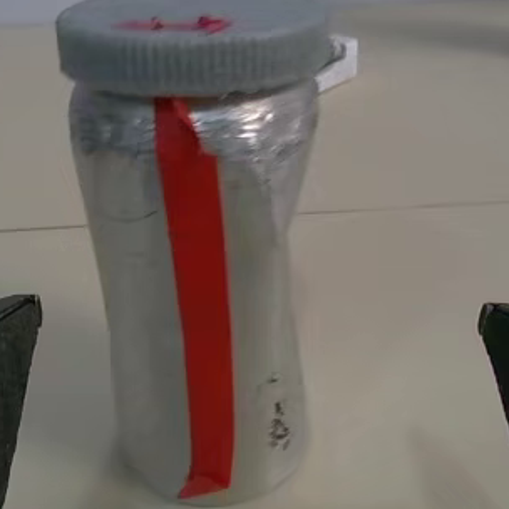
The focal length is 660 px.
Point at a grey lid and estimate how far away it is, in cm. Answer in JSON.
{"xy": [178, 39], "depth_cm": 10.0}
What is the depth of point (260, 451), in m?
0.144
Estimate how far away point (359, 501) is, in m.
0.148
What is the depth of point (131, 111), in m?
0.106
